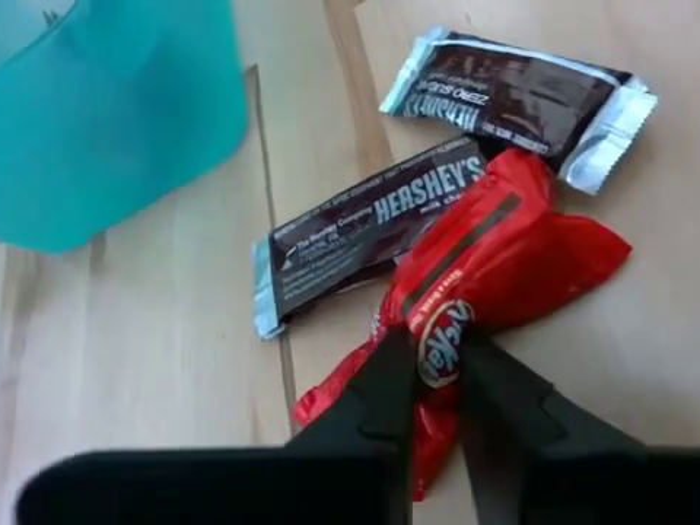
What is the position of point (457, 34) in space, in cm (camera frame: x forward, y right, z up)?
(11.1, 2.6, 5.5)

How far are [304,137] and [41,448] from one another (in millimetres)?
116

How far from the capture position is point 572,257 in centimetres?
8.4

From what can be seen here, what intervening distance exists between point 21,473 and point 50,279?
0.195ft

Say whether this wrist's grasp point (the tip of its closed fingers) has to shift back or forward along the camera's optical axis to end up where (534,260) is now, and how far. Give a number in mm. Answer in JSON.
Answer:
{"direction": "back", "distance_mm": 24}

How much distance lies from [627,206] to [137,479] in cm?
8.9

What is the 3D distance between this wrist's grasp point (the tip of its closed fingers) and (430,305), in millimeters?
24

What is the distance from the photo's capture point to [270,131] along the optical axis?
0.137 meters

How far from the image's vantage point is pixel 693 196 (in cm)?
8.1

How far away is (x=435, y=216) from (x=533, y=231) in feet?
0.074

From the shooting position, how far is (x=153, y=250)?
146 mm

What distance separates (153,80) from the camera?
14.8 cm

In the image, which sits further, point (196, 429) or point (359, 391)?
point (196, 429)

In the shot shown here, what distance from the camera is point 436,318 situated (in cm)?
8.7

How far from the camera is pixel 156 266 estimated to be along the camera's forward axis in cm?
14.3

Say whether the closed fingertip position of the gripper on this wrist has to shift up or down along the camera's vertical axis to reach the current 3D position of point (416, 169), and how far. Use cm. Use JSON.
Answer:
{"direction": "up", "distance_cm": 4.1}

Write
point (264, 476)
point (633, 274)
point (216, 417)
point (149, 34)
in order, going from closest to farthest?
point (264, 476) → point (633, 274) → point (216, 417) → point (149, 34)

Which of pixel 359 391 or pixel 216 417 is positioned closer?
pixel 359 391

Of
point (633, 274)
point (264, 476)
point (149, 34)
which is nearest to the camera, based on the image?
point (264, 476)

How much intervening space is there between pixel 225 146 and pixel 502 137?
0.281 ft

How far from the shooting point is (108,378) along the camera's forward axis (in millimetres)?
138

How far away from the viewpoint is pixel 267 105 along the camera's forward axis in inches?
5.57

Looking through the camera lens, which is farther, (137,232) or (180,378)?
(137,232)

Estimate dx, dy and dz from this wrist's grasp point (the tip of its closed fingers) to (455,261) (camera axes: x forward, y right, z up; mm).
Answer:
(-20, 0, 20)

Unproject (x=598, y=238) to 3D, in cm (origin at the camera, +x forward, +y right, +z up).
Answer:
(8.3, 4.6, 0.4)

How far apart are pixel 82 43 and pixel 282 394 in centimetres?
10.8

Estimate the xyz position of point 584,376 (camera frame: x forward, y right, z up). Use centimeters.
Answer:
(8.1, 4.2, -2.1)
